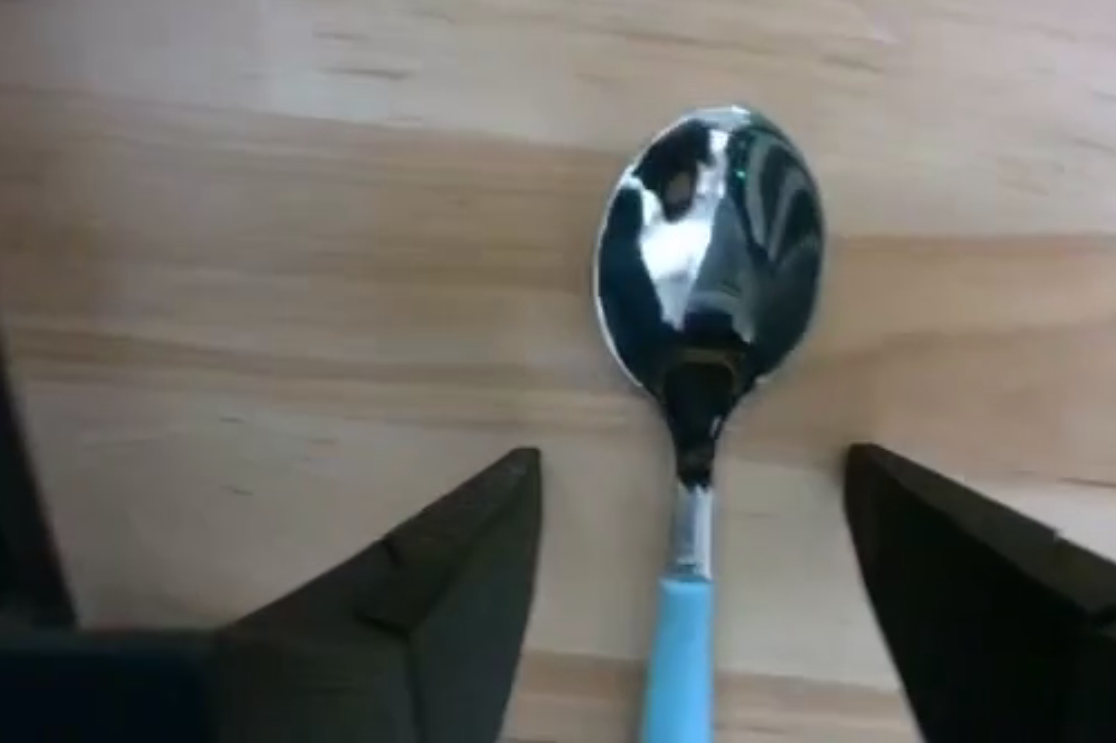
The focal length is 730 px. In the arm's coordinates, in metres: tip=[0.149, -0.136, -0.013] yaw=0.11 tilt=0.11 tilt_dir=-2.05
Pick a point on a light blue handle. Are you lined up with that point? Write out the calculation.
Light blue handle: pixel (681, 657)
Going straight down, the gripper lands at: (698, 475)
Offset right in the image ≈ -0.002 m
Offset up in the image ≈ -0.025 m
Image right, in the arm's axes = (cos(yaw), sin(yaw)) = (cos(0.11), sin(0.11)) = (0.994, 0.110)
Image up, in the arm's axes = (-sin(yaw), cos(yaw)) = (-0.110, 0.994)
Move = offset right × image right + offset up × image up = -0.002 × (0.994, 0.110) + (-0.025) × (-0.110, 0.994) = (0.001, -0.025) m
Goal = tip + move = (0.149, -0.136) + (0.001, -0.025) = (0.150, -0.161) m
Distance to move = √(0.001² + (-0.025)²) = 0.025 m
Lined up (within 0.02 m)? 0.025 ≥ 0.02, so no
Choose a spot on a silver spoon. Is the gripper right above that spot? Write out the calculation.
Silver spoon: pixel (710, 230)
Going straight down, the gripper lands at: (698, 475)
Offset right in the image ≈ 0.000 m
Offset up in the image ≈ 0.040 m
Image right, in the arm's axes = (cos(yaw), sin(yaw)) = (cos(0.11), sin(0.11)) = (0.994, 0.110)
Image up, in the arm's axes = (-sin(yaw), cos(yaw)) = (-0.110, 0.994)
Move = offset right × image right + offset up × image up = 0.000 × (0.994, 0.110) + 0.040 × (-0.110, 0.994) = (-0.004, 0.040) m
Goal = tip + move = (0.149, -0.136) + (-0.004, 0.040) = (0.145, -0.096) m
Distance to move = √((-0.004)² + 0.040²) = 0.040 m
Lined up (within 0.02 m)? 0.040 ≥ 0.02, so no
